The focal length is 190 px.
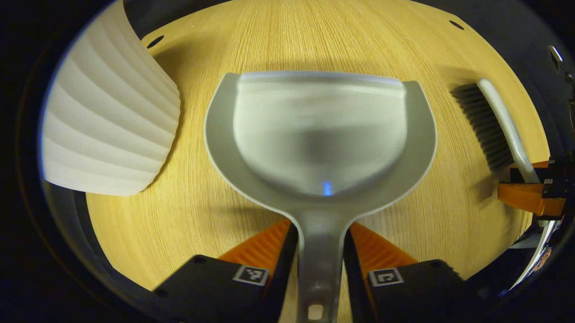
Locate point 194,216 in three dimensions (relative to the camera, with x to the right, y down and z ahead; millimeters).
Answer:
(-108, 72, 182)

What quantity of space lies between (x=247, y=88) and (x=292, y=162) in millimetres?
91

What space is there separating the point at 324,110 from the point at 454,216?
0.678ft

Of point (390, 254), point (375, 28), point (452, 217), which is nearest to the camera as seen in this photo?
point (390, 254)

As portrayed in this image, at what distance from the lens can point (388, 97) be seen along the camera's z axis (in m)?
0.146

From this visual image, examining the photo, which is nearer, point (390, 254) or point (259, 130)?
point (390, 254)

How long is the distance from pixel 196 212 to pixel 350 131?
18.7 centimetres

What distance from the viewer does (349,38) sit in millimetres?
195

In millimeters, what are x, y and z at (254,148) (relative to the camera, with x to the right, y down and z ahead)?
(-30, -13, 161)

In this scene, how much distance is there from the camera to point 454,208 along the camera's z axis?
0.141 m

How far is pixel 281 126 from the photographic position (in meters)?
0.161

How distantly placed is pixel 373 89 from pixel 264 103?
10.4cm

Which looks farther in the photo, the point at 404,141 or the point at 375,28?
the point at 375,28

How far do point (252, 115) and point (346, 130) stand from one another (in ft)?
0.287

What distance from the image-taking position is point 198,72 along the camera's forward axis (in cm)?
21.7

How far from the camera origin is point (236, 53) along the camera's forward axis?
0.212 metres

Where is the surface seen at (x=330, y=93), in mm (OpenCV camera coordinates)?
(38, -71, 154)

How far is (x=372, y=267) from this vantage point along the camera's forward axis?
0.069m

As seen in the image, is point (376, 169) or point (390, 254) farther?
point (376, 169)

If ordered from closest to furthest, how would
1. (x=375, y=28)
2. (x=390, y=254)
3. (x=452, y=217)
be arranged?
(x=390, y=254)
(x=452, y=217)
(x=375, y=28)

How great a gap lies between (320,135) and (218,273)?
0.455 feet

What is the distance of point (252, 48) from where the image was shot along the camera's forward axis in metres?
0.210

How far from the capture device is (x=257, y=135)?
0.532ft
